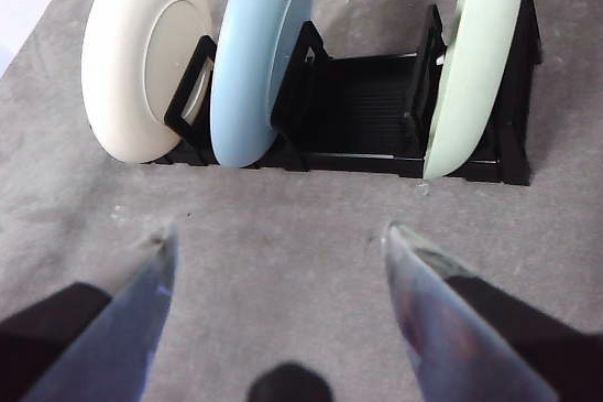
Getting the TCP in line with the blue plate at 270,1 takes 0.3 inches left and 1.6 inches up.
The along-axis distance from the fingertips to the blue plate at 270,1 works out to 8.5 inches.
